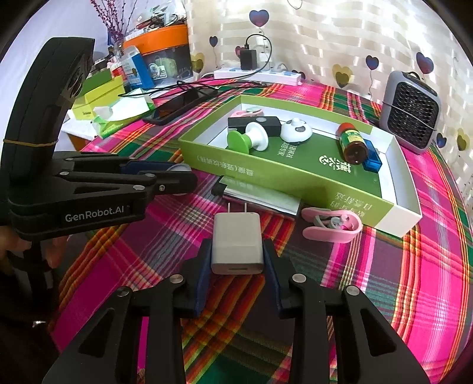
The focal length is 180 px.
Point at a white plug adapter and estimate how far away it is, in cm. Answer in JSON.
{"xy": [237, 243], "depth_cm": 11.0}
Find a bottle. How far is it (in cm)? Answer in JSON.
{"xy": [352, 143], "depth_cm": 16.2}
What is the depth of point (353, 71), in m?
0.337
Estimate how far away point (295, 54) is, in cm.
39.2
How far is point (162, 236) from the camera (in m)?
0.140
